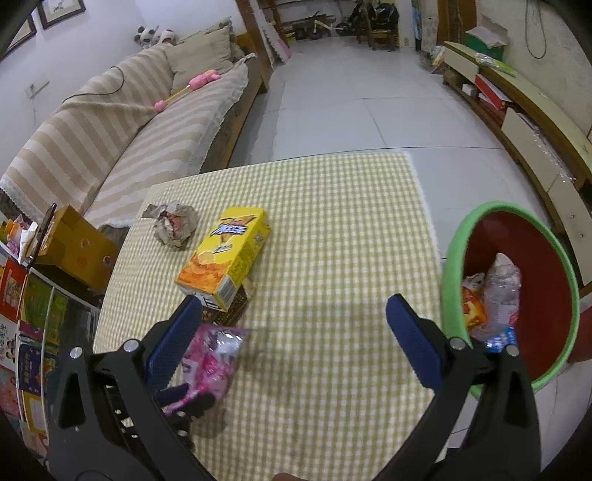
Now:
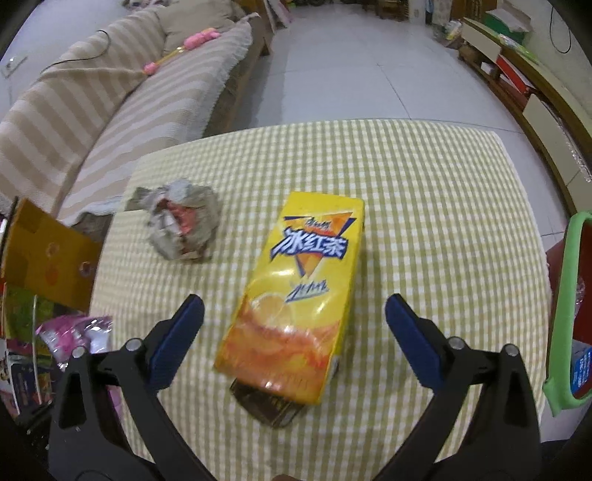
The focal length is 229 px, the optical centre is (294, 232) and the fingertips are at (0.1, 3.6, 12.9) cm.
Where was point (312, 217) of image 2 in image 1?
[234, 218]
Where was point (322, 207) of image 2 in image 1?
[241, 213]
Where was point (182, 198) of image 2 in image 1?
[174, 210]
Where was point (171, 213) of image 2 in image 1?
[167, 219]
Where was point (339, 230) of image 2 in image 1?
[245, 223]
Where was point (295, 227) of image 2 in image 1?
[225, 223]
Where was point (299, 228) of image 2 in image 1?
[227, 223]
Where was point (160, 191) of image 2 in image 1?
[163, 206]
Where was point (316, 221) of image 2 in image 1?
[235, 219]
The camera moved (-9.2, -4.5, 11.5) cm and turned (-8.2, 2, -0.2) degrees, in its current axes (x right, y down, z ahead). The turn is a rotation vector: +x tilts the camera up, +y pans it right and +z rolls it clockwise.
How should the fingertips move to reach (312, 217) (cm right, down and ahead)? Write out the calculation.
In image 1: (234, 218)
Lens distortion: small
With the camera's turn undone = (234, 218) rotated by (8.2, -2, 0.2) degrees = (224, 184)
Parallax in x = 224 - 312 = -88 px
Pixels from centre = 224 - 294 = -70 px
Depth = (focal length × move right - pixels from centre × move ahead) / parallax = (229 × (-9.2) - (-70) × 11.5) / (-88) = (-2106.8 - (-805)) / (-88) = -1301.8 / (-88) = 14.8 cm
Right of the camera = (x - centre x) × depth / focal length = (312 - 294) × 14.8 / 229 = 1.2 cm
Down from the camera = (y - centre y) × depth / focal length = (217 - 232) × 14.8 / 229 = -1.0 cm
Offset = (right, down, depth) - fingertips = (1.2, -1.0, 14.8) - (0.1, 3.6, 12.9) = (1.1, -4.6, 1.9) cm
Would the fingertips close on that exact spot? no
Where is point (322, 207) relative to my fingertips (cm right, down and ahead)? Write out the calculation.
In image 1: (241, 213)
Lens distortion: small
With the camera's turn undone = (241, 213) rotated by (8.2, -2, 0.2) degrees = (231, 179)
Parallax in x = 231 - 322 = -91 px
Pixels from centre = 231 - 294 = -63 px
Depth = (focal length × move right - pixels from centre × move ahead) / parallax = (229 × (-9.2) - (-63) × 11.5) / (-91) = (-2106.8 - (-724.5)) / (-91) = -1382.3 / (-91) = 15.2 cm
Right of the camera = (x - centre x) × depth / focal length = (322 - 294) × 15.2 / 229 = 1.9 cm
Down from the camera = (y - centre y) × depth / focal length = (207 - 232) × 15.2 / 229 = -1.7 cm
Offset = (right, down, depth) - fingertips = (1.9, -1.7, 15.2) - (0.1, 3.6, 12.9) = (1.8, -5.3, 2.3) cm
Would the fingertips close on that exact spot? no
